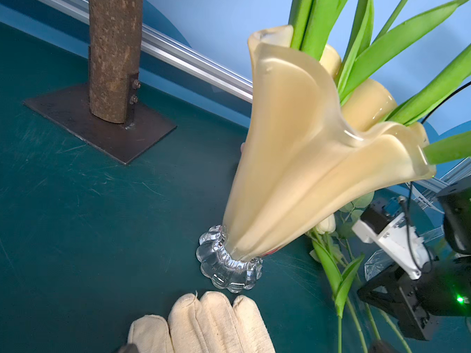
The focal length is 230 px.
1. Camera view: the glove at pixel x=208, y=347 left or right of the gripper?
The glove at pixel x=208, y=347? left.
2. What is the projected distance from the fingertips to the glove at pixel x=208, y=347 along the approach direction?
Roughly 0.079m ahead of the tips.
